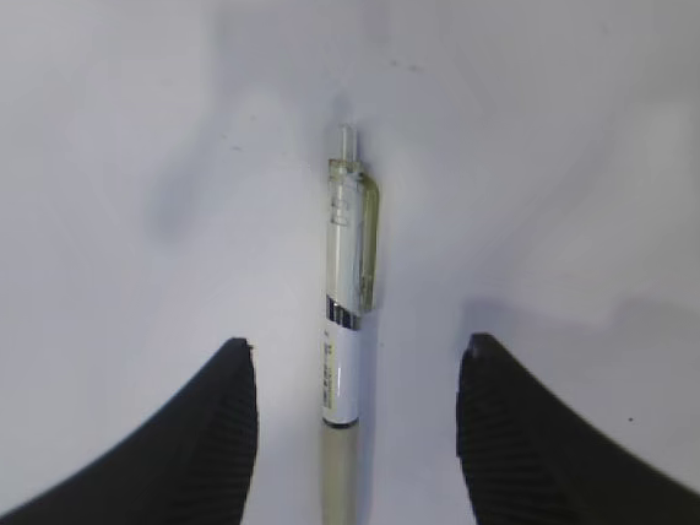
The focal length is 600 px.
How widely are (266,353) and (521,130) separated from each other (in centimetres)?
10.9

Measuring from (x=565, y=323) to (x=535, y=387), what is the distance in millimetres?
105

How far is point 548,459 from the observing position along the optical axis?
0.08 m

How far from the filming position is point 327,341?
0.19 meters

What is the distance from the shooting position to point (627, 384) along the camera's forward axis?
7.76 inches

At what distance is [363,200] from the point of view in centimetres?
18.2

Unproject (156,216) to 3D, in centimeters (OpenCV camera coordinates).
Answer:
(-6.3, -1.5, 19.5)

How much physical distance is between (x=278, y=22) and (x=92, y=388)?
137 mm

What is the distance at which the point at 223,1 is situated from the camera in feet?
0.58

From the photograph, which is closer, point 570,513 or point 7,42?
point 570,513

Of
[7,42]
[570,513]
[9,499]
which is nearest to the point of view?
[570,513]

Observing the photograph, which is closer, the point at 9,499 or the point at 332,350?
the point at 332,350

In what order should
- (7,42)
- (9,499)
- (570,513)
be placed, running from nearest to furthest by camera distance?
(570,513) < (7,42) < (9,499)

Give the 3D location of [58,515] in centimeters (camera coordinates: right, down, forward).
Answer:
(-3.1, 2.6, 6.6)

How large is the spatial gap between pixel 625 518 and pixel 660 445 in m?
0.16

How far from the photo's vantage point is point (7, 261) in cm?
20.3

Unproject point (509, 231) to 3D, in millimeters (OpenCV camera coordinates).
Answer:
(50, -10, 188)

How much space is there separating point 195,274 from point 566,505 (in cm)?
15.2

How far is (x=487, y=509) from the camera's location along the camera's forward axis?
0.10 m

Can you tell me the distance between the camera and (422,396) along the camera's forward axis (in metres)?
0.20

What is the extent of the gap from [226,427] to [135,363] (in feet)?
0.41

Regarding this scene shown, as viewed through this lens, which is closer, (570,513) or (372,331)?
(570,513)

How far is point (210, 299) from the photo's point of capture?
200 mm
